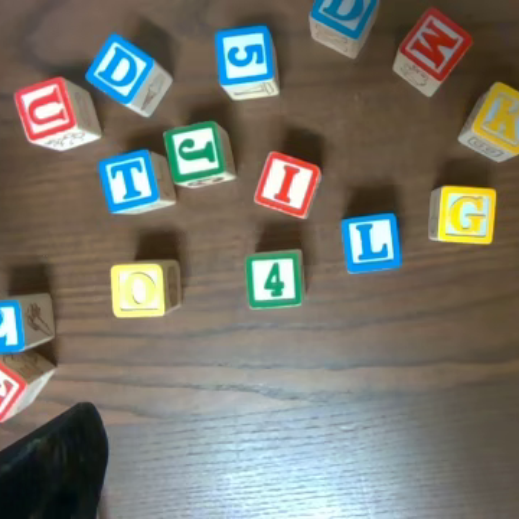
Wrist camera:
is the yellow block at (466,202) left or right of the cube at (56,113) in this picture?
right
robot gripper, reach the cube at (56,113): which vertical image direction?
up
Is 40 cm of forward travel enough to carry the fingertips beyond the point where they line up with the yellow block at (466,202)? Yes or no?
yes
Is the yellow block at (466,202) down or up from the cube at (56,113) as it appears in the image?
down
